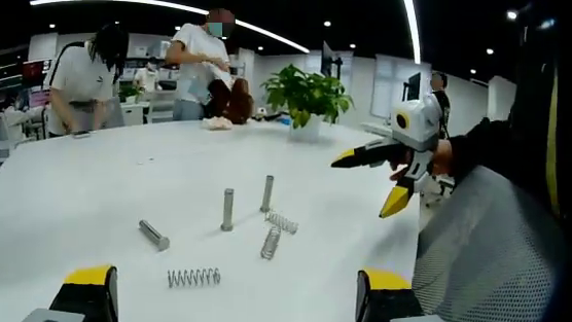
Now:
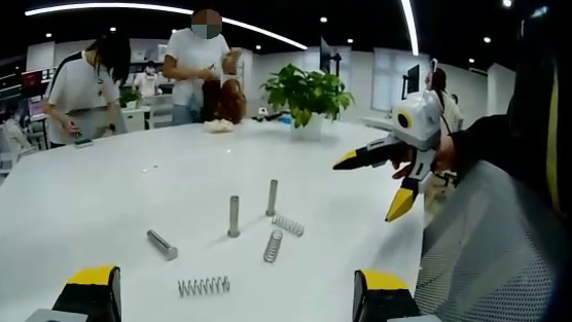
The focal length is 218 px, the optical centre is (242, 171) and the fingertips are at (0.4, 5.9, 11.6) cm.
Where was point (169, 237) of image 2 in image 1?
[161, 228]
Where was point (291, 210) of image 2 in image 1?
[286, 208]
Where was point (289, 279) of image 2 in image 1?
[284, 276]
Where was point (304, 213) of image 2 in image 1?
[298, 211]
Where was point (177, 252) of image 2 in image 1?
[168, 243]
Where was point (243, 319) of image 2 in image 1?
[233, 312]
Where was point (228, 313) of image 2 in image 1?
[221, 306]
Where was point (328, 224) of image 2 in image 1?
[323, 223]
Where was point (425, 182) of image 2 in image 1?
[421, 182]
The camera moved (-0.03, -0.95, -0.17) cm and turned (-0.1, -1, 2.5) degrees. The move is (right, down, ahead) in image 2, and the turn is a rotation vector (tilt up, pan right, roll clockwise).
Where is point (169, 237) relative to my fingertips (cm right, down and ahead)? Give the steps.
Same point in image 1: (161, 228)
Lens distortion: small
Without the rotation = (161, 228) rotated by (0.1, 1, -2.5) degrees = (168, 231)
Shift in y = 231 - 237 = -6 px, too small to triangulate
Estimated depth ≈ 27.7 cm
Right of the camera ≈ -9.9 cm
Down from the camera ≈ 9.1 cm
Offset = (right, down, depth) - fingertips = (-9.9, 9.1, 27.7) - (0.4, 5.9, 11.6) = (-10.3, 3.2, 16.1) cm
Between the fingers? no
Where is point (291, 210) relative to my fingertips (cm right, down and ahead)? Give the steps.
Same point in image 1: (286, 208)
Lens distortion: small
Without the rotation = (286, 208) rotated by (0.1, 1, -2.5) degrees = (292, 206)
Shift in y = 206 - 210 = -4 px, too small to triangulate
Estimated depth ≈ 36.2 cm
Right of the camera ≈ 8.4 cm
Down from the camera ≈ 6.6 cm
Offset = (right, down, depth) - fingertips = (8.4, 6.6, 36.2) - (0.4, 5.9, 11.6) = (8.0, 0.7, 24.6) cm
Between the fingers? no
